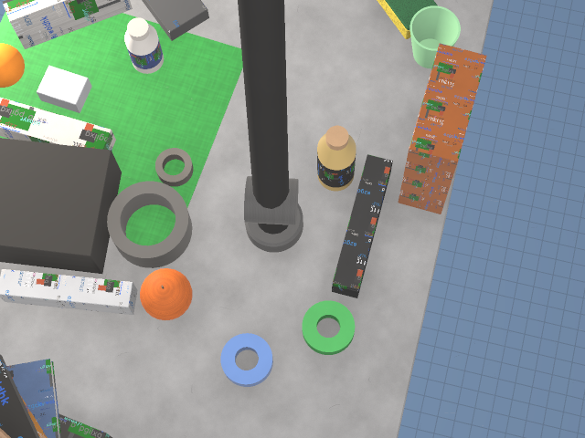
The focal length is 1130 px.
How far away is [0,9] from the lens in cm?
267.4

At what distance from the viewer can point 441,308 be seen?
2419 millimetres

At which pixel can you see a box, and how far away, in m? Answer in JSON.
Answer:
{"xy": [68, 291], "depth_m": 1.516}

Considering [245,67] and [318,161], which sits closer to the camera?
[245,67]

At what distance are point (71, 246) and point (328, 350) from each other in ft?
1.21

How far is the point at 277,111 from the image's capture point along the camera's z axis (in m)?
1.27

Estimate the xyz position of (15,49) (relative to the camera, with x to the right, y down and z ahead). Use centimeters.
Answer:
(-40.2, -24.5, 163.2)

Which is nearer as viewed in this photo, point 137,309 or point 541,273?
point 137,309

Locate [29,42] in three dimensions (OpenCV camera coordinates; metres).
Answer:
(-0.389, -0.262, 1.669)

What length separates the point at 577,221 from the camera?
2475 mm

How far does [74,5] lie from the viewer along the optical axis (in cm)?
162.9

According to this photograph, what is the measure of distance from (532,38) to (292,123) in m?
1.16

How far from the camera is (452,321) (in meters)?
2.41

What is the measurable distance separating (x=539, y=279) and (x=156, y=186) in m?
1.15

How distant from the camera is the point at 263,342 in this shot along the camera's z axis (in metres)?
1.51

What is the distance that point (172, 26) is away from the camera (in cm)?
165.7

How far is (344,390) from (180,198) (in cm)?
34.3

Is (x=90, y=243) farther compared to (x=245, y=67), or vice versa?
(x=90, y=243)
